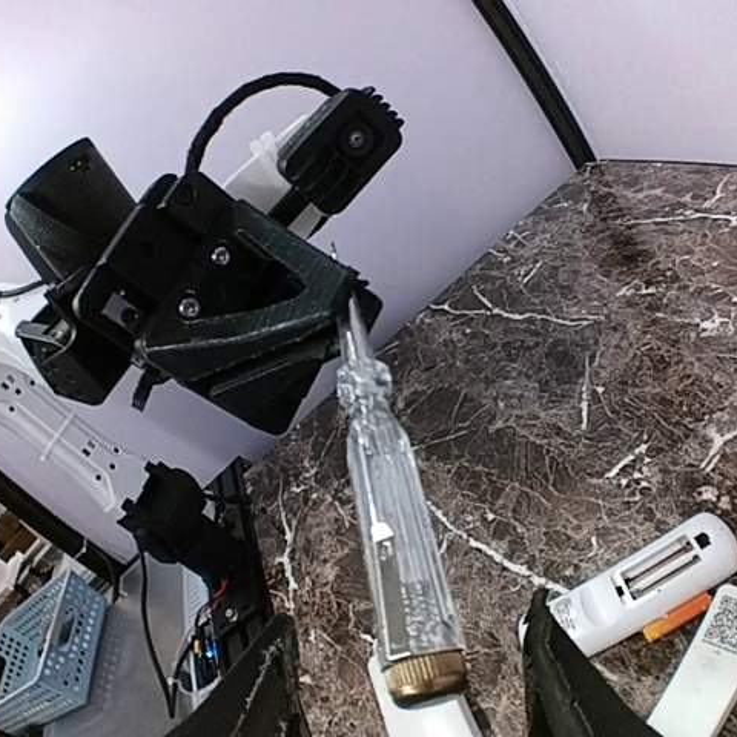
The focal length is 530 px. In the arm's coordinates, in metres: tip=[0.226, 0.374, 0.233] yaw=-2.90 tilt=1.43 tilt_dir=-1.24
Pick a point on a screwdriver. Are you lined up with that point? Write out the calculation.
Screwdriver: at (416, 622)
Spot straight below the gripper: (409, 636)
Gap right in the picture ≈ 0.010 m
Gap up in the picture ≈ -0.005 m (measured in the arm's xy plane; from this camera angle, the point appears above the landing spot)
Picture right, in the arm's axes = (cos(yaw), sin(yaw)) = (cos(-2.90), sin(-2.90)) = (-0.971, -0.239)
Picture up, in the arm's axes = (-sin(yaw), cos(yaw)) = (0.239, -0.971)
Move = gap right × picture right + gap up × picture up = 0.010 × (-0.971, -0.239) + (-0.005) × (0.239, -0.971) = (-0.011, 0.002) m
Target = tip + move = (0.226, 0.374) + (-0.011, 0.002) = (0.215, 0.376) m
Distance to move = √((-0.011)² + 0.002²) = 0.011 m
Lined up (within 0.02 m)? 0.011 < 0.02, so yes
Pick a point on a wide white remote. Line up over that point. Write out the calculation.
Wide white remote: at (696, 702)
Spot straight below the gripper: (409, 636)
Gap right in the picture ≈ 0.037 m
Gap up in the picture ≈ 0.020 m (measured in the arm's xy plane; from this camera angle, the point appears below the landing spot)
Picture right, in the arm's axes = (cos(yaw), sin(yaw)) = (cos(-2.90), sin(-2.90)) = (-0.971, -0.239)
Picture up, in the arm's axes = (-sin(yaw), cos(yaw)) = (0.239, -0.971)
Move = gap right × picture right + gap up × picture up = 0.037 × (-0.971, -0.239) + 0.020 × (0.239, -0.971) = (-0.031, -0.028) m
Target = tip + move = (0.226, 0.374) + (-0.031, -0.028) = (0.195, 0.346) m
Distance to move = √((-0.031)² + (-0.028)²) = 0.042 m
Already lined up (within 0.02 m)? 0.042 ≥ 0.02, so no
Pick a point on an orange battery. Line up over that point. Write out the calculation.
Orange battery: at (696, 607)
Spot straight below the gripper: (409, 636)
Gap right in the picture ≈ 0.053 m
Gap up in the picture ≈ 0.077 m
Picture right, in the arm's axes = (cos(yaw), sin(yaw)) = (cos(-2.90), sin(-2.90)) = (-0.971, -0.239)
Picture up, in the arm's axes = (-sin(yaw), cos(yaw)) = (0.239, -0.971)
Move = gap right × picture right + gap up × picture up = 0.053 × (-0.971, -0.239) + 0.077 × (0.239, -0.971) = (-0.033, -0.087) m
Target = tip + move = (0.226, 0.374) + (-0.033, -0.087) = (0.193, 0.287) m
Distance to move = √((-0.033)² + (-0.087)²) = 0.093 m
Already lined up (within 0.02 m)? 0.093 ≥ 0.02, so no
